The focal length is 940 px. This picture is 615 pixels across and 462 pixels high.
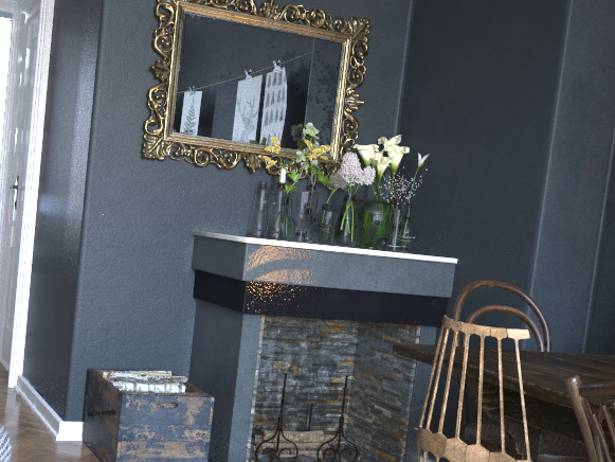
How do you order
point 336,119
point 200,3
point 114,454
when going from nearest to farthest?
1. point 114,454
2. point 200,3
3. point 336,119

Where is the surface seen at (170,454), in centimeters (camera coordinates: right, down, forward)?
(-53, 87, 360)

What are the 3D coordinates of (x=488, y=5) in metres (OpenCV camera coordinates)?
(0.75, -0.94, 4.14)

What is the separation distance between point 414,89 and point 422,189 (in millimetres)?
500

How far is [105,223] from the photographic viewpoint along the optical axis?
4.04m

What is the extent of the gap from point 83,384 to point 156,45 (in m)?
1.50

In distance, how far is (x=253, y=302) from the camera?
3733 mm

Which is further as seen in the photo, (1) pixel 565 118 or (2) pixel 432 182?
(2) pixel 432 182

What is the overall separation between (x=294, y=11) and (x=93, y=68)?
0.95 metres

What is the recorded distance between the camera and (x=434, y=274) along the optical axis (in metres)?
4.09

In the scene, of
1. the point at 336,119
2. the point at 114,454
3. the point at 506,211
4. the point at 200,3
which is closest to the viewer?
the point at 114,454

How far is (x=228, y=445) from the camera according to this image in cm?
376

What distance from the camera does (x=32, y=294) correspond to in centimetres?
490

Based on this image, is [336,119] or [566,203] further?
[336,119]

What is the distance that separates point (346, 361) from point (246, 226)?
0.84m

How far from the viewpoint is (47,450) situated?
3.76m

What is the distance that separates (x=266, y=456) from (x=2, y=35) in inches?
258

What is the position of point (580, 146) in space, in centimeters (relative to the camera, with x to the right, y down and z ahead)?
(104, -31, 375)

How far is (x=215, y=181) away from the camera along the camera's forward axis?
4.26m

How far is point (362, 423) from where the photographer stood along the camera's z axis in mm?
4451

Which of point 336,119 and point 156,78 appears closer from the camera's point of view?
point 156,78

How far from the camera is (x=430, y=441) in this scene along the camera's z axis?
90.2 inches

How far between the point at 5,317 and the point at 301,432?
2.44 meters
